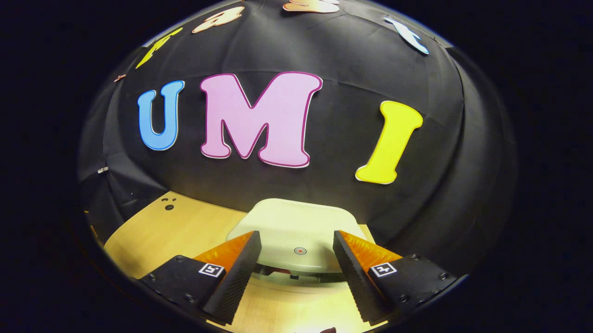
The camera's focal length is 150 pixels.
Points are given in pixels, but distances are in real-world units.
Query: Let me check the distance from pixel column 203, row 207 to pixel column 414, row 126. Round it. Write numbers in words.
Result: Ninety-four centimetres
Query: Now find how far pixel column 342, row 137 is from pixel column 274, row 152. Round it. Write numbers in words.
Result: Nineteen centimetres
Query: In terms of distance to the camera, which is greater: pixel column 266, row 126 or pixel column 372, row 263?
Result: Pixel column 266, row 126
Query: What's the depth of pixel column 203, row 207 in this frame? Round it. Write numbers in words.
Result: Sixty-two centimetres
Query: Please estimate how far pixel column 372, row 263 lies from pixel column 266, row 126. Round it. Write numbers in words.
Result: Thirty-nine centimetres
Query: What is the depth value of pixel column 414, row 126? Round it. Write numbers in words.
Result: Thirty-two centimetres
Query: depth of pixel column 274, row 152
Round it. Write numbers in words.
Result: Forty-one centimetres
